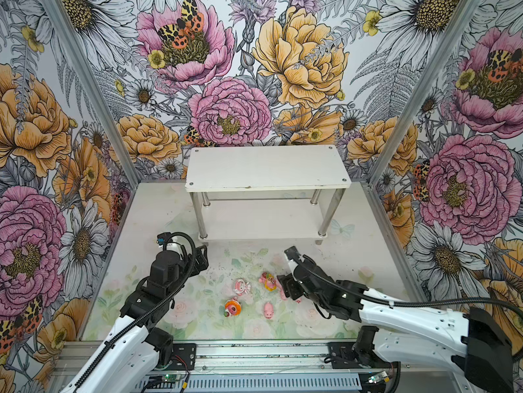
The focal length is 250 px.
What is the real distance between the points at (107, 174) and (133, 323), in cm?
71.2
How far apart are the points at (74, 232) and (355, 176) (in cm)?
124.4
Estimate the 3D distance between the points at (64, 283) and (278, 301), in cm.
68.9
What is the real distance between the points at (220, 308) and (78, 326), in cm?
48.1
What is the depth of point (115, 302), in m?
0.86
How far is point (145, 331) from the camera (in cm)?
52.7
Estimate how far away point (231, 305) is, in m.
0.81
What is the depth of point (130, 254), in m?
0.96
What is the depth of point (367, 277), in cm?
91.8
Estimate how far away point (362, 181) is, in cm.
127.2
